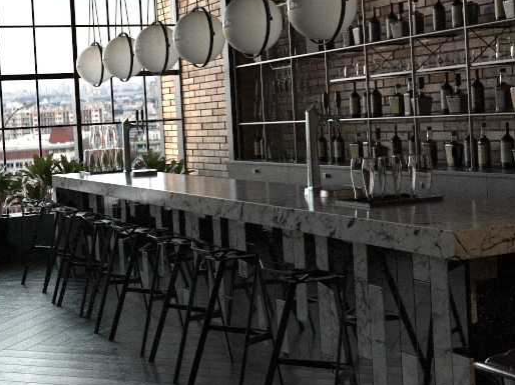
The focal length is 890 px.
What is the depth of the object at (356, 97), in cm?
726.4
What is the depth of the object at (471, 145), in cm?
603.7
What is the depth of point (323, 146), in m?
7.725
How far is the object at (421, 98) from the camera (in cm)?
644.6
